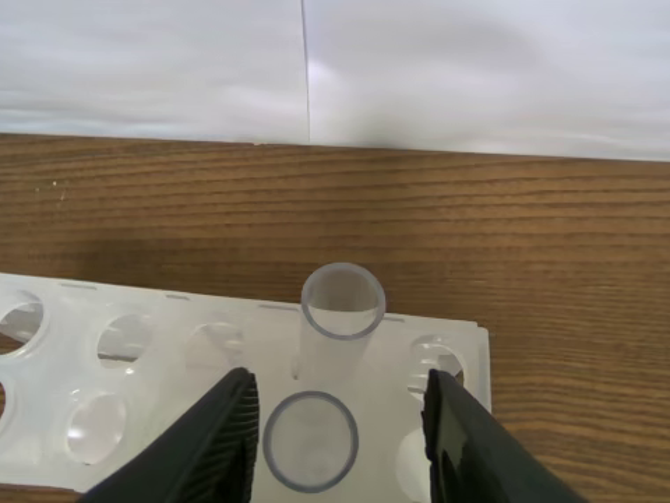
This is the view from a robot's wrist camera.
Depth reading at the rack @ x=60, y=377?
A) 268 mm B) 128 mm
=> B)
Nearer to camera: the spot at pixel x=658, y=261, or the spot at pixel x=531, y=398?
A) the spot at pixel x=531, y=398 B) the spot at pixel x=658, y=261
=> A)
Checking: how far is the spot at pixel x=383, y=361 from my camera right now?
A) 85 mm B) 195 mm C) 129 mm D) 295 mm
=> C)
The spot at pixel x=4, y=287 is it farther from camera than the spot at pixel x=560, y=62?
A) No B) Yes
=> A)
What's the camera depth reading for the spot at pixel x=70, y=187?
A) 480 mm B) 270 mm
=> B)
